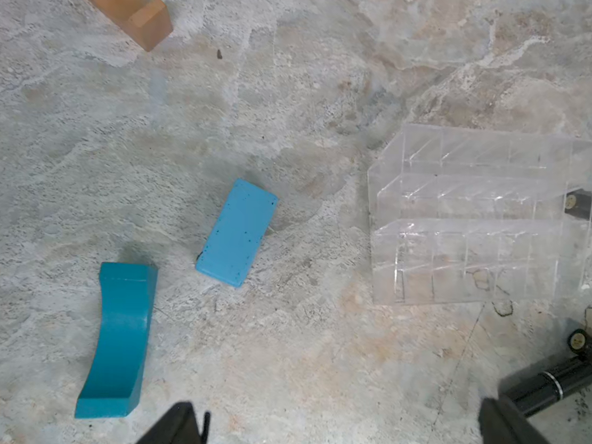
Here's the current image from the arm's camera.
Let me know the depth of the spot at (x=416, y=346). (in inches) Return JSON.

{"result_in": 10}

What is the depth value of the table @ (x=333, y=57)? (in inches) Return JSON.

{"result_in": 11}

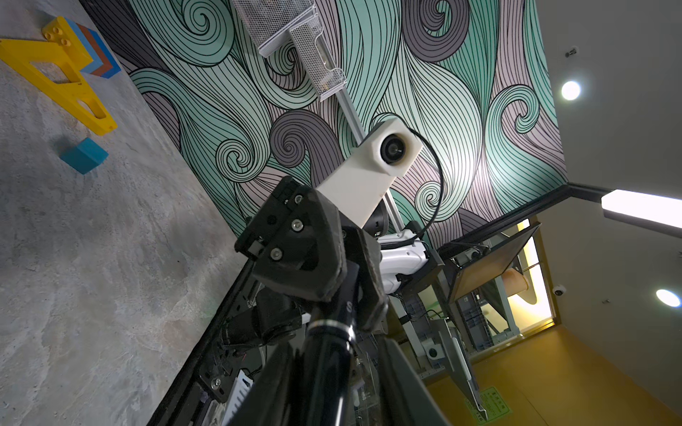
Let me know the depth of the spot at (x=533, y=102). (in inches) Return JSON.

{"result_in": 26}

What is the depth value of the spot at (x=537, y=136)? (in inches) Return JSON.

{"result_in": 27}

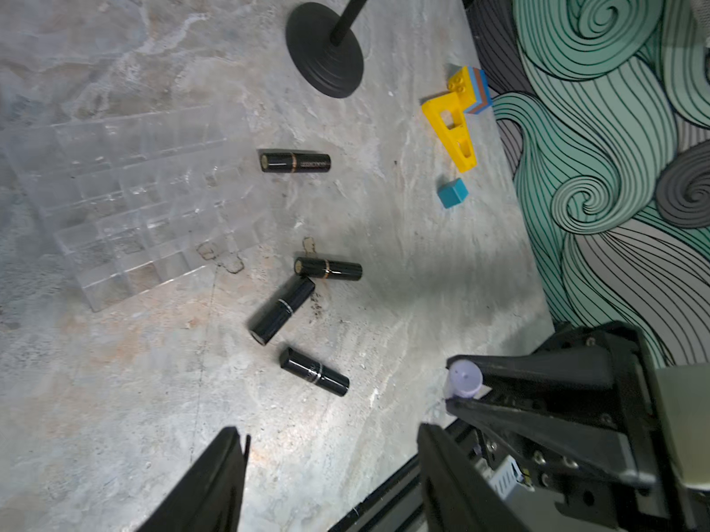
Let me know the depth of the spot at (x=677, y=455). (in inches) Return JSON.

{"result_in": 6}

What is the depth value of the pale lavender tube @ (x=464, y=378)? (in inches) Return JSON.

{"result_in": 8}

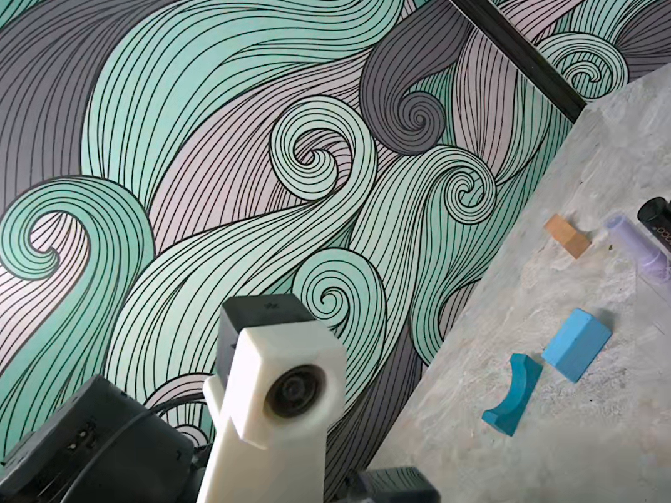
Let me know the depth of the pale lavender tube @ (x=635, y=246). (in inches) Return JSON.

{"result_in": 13}

What is the depth value of the spot at (x=498, y=229)? (in inches) Return JSON.

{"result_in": 28}

